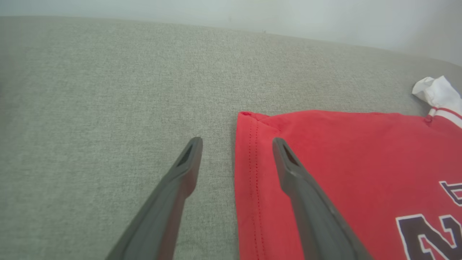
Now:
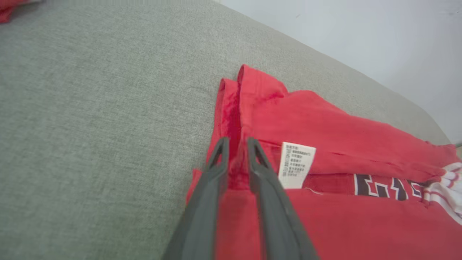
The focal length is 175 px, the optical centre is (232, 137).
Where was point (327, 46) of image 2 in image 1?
[332, 20]
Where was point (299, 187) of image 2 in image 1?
out of view
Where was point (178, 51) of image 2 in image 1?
[147, 182]
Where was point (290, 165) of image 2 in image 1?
out of view
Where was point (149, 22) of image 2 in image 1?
[102, 144]
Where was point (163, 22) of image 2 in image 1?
[120, 132]
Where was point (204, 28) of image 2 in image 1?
[174, 110]
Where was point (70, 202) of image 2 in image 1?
out of view
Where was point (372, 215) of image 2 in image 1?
out of view
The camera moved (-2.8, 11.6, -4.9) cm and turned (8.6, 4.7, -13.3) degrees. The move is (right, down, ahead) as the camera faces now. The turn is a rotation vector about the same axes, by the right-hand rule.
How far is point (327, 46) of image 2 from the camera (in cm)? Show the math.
In image 1: (332, 20)
Lens distortion: small
With the camera's turn undone = (332, 20) rotated by (-8.6, -4.7, 13.3) degrees = (326, 80)
Parallax in y = 80 - 46 = 34 px
Pixels from centre = 80 - 137 = -57 px
Depth = (focal length * move down - pixels from centre * move ahead) / parallax = (175 * 11.6 - (-57) * (-4.9)) / 34 = (2030 - 279.3) / 34 = 1750.7 / 34 = 51.5 cm
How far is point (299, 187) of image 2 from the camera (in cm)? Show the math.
In image 1: out of view, so can't triangulate
Depth: about 12.9 cm
